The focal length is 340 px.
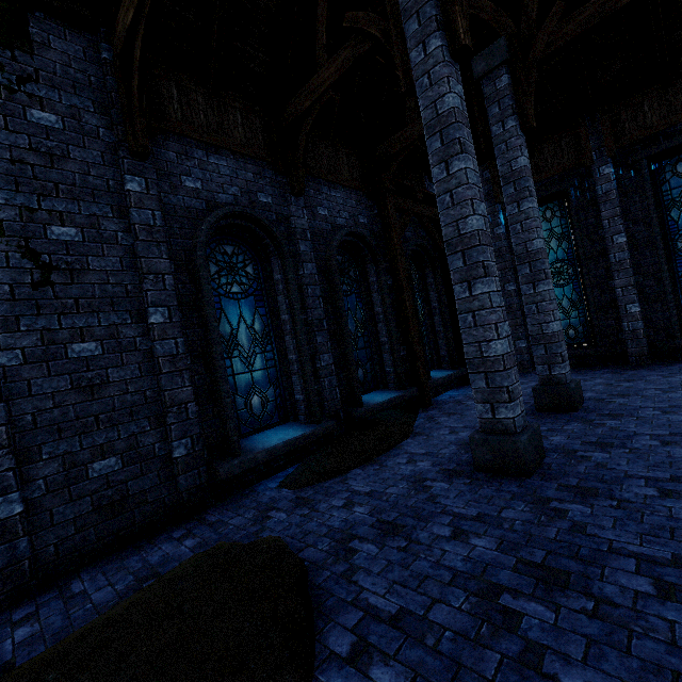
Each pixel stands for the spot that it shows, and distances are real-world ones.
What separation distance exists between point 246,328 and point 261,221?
200 cm

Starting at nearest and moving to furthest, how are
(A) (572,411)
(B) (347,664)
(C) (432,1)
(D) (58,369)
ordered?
(B) (347,664) < (D) (58,369) < (C) (432,1) < (A) (572,411)

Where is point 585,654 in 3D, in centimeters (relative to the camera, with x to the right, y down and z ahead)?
(142, 183, 198)

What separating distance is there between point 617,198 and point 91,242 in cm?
1215

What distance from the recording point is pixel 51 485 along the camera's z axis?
393 centimetres

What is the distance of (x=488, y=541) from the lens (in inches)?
124

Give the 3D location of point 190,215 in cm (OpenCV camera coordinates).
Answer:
(-246, -204, 555)

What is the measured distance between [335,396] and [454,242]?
3972 mm

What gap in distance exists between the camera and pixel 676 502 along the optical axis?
321 cm

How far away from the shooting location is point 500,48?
655cm

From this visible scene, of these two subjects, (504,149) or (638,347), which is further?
(638,347)

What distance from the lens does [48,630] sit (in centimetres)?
304

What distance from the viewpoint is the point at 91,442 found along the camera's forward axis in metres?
4.23

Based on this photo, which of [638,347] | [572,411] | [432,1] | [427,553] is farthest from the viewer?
[638,347]

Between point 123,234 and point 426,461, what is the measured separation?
5.59m

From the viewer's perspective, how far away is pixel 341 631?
246 centimetres

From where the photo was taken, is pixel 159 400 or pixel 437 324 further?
pixel 437 324

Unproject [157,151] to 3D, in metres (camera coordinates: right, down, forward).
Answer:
(-2.87, -2.95, 5.32)

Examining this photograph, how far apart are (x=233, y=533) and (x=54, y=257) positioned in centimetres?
407

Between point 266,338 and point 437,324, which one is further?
point 437,324

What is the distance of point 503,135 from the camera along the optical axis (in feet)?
22.2

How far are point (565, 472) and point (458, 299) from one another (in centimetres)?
249

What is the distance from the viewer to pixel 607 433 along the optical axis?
5137 mm
